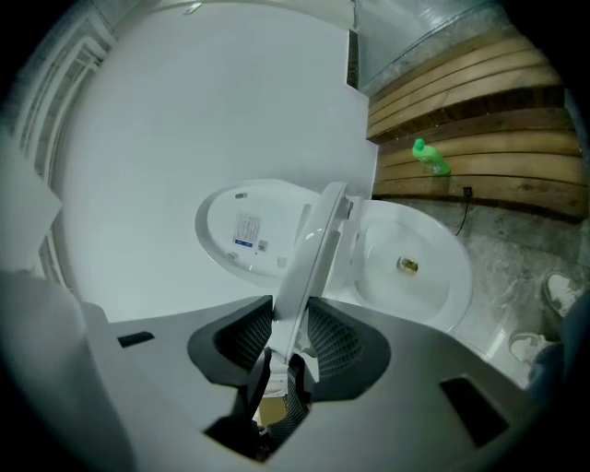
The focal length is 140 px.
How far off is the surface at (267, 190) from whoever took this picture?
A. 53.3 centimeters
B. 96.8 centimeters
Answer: A
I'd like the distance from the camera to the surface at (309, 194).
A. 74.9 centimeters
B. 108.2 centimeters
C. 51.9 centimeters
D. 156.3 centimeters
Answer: C
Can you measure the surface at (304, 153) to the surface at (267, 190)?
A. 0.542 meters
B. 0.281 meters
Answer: B
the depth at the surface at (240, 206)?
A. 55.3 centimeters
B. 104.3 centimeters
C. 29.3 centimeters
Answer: A
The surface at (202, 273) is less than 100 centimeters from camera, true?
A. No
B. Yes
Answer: B
